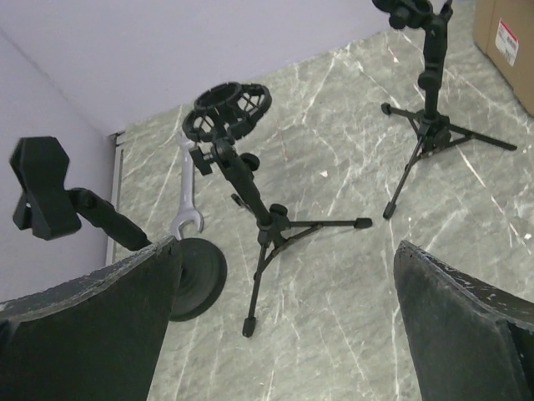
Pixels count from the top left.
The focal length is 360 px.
Check whether the small black tripod stand at <408, 18> sits less than 5 in away from the jaw tips. (yes/no)
no
From the camera, how far is the wrench?
Maybe 20.5 in.
Figure out whether the wrench lies left or right of the hand.
Left, that's it.
Given the gripper's current pointing direction, how far ahead of the fingertips is the shock-mount tripod at <234, 104>?
Roughly 8.3 in ahead of the tips.
The shock-mount tripod at <234, 104> sideways from the fingers: how far?
Approximately 2.5 in to the left.
